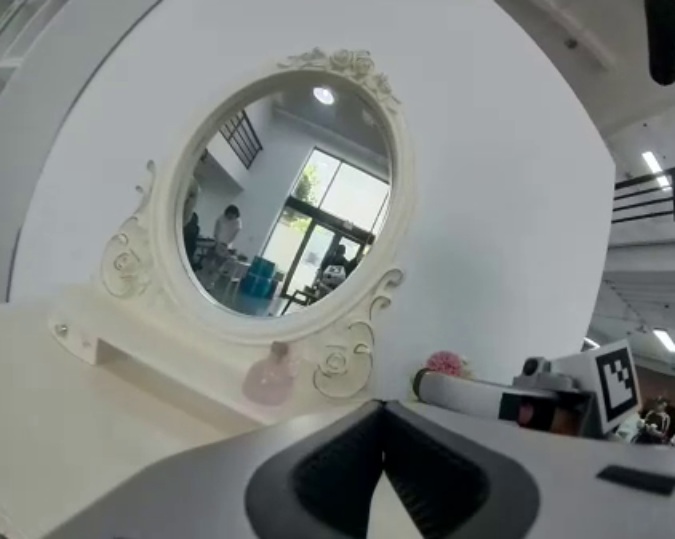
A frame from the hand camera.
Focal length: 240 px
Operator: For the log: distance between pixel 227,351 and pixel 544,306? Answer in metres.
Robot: It comes to 0.824 m.
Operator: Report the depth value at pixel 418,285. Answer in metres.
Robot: Its depth is about 0.504 m.
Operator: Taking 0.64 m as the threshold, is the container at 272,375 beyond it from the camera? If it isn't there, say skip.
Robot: No
